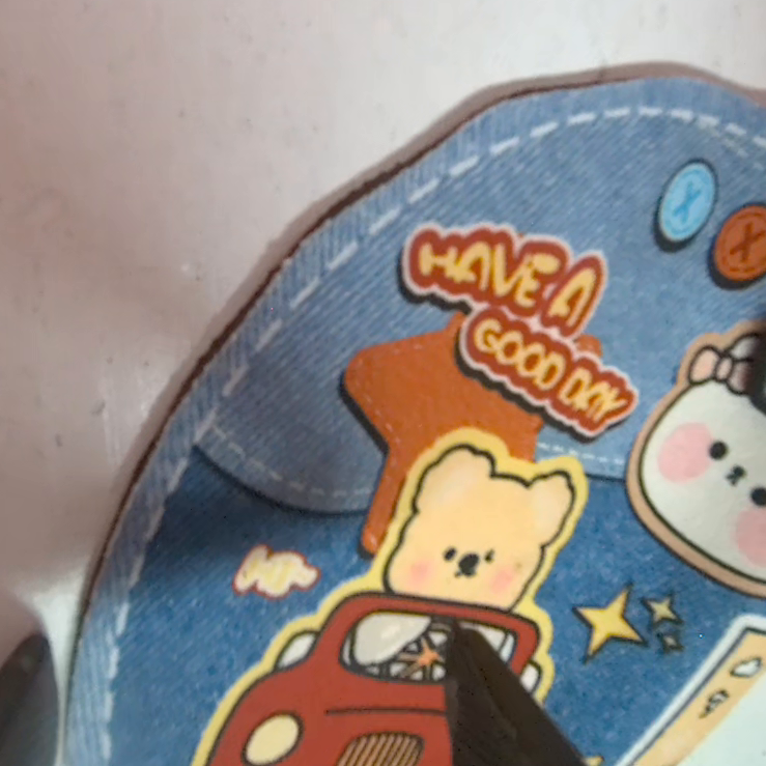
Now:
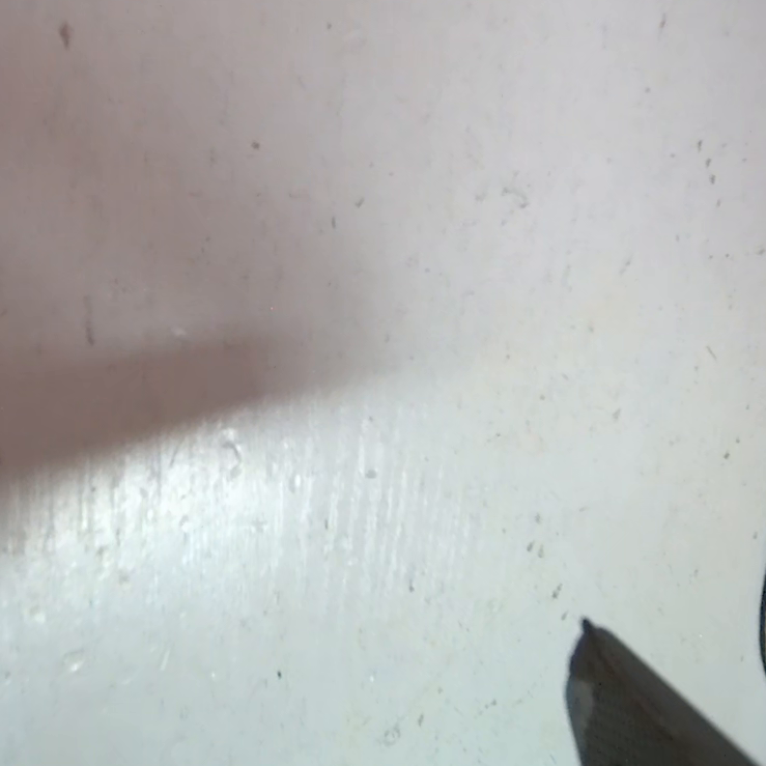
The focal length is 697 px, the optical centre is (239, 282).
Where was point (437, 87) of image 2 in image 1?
[209, 241]
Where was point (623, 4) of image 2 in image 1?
[530, 64]
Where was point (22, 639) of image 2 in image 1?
out of view
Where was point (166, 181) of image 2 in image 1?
out of view
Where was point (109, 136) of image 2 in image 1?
out of view
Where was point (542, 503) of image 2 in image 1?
hidden
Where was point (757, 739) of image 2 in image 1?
out of view
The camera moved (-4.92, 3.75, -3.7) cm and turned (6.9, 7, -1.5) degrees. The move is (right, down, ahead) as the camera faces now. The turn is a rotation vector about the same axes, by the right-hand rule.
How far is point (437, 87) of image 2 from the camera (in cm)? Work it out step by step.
Same point in image 1: (209, 241)
Lens distortion: small, but non-square pixels can throw off triangulation
Depth ≈ 12.3 cm
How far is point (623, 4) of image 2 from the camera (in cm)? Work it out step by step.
Same point in image 1: (530, 64)
Lens distortion: small, but non-square pixels can throw off triangulation
Depth ≈ 14.2 cm
